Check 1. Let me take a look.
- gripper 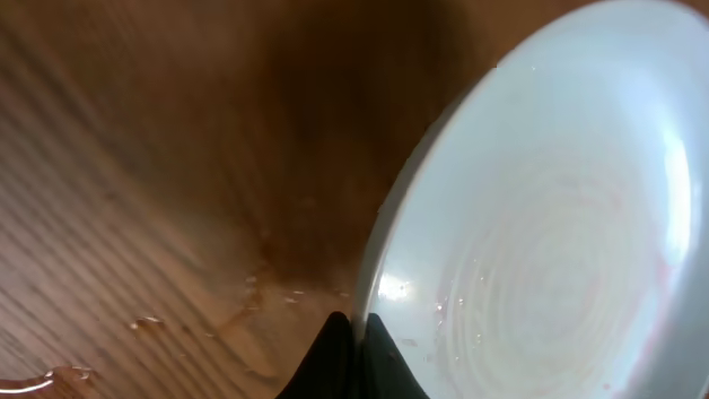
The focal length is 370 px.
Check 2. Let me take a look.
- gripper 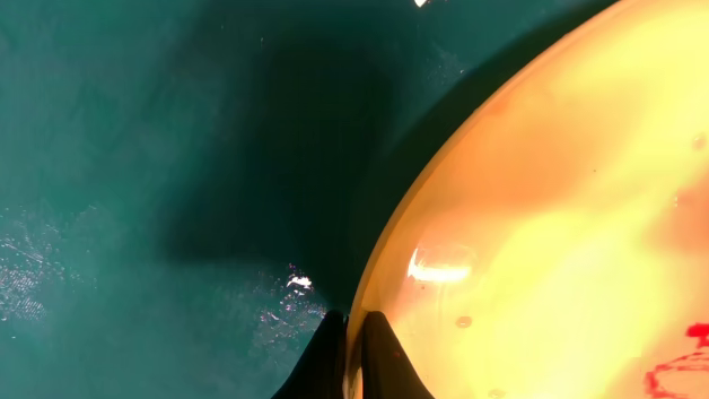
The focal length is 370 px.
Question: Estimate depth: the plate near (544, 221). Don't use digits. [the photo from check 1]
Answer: one hundred twenty-three millimetres

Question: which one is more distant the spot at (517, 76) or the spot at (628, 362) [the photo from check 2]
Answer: the spot at (628, 362)

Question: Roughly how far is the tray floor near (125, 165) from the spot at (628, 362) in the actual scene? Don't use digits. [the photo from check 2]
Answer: one hundred forty-four millimetres

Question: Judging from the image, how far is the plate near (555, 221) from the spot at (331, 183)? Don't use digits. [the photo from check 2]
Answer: fifty-three millimetres

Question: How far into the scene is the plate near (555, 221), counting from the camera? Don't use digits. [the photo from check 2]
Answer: eighty-four millimetres

